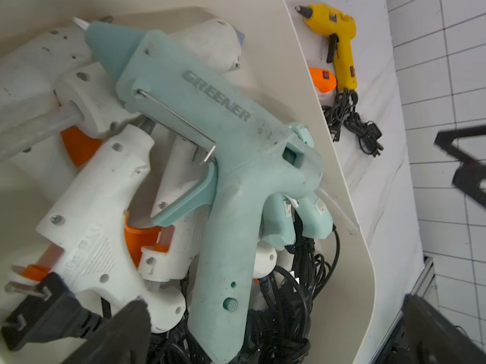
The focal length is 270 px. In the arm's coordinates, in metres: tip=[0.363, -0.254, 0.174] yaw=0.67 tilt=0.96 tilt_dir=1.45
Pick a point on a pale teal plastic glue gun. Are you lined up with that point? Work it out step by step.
Pale teal plastic glue gun: pixel (167, 87)
Spot straight below the gripper: (155, 263)
Error right in the image ≈ -0.013 m (as if seen from straight overhead; perspective puts the point's pixel right of the landing spot)
Error up in the image ≈ 0.090 m
Image right, in the arm's axes = (cos(yaw), sin(yaw)) = (cos(0.67), sin(0.67)) = (0.784, 0.621)
Image up, in the arm's axes = (-sin(yaw), cos(yaw)) = (-0.621, 0.784)
Move = error right × image right + error up × image up = -0.013 × (0.784, 0.621) + 0.090 × (-0.621, 0.784) = (-0.066, 0.062) m
Target = tip + move = (0.363, -0.254) + (-0.066, 0.062) = (0.297, -0.192) m
Length of the move = √((-0.066)² + 0.062²) = 0.091 m
Lined up (within 0.02 m)? 0.091 ≥ 0.02, so no
